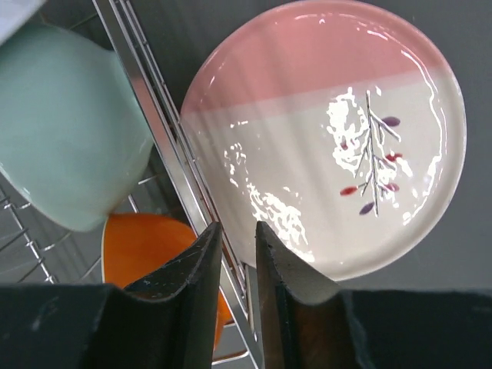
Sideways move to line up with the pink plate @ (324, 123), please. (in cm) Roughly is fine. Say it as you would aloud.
right by six centimetres
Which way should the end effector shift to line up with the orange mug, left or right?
left
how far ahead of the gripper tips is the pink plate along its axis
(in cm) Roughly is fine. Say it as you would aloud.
ten centimetres
